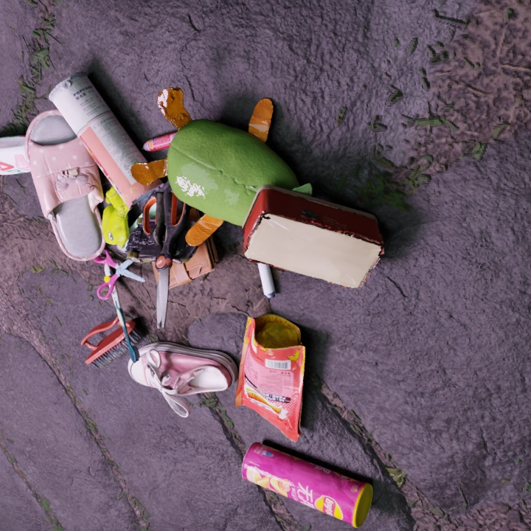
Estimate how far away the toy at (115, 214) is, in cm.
113.9
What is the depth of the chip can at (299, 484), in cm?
113.4
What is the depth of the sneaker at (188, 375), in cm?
120.2
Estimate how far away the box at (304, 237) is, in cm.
87.2
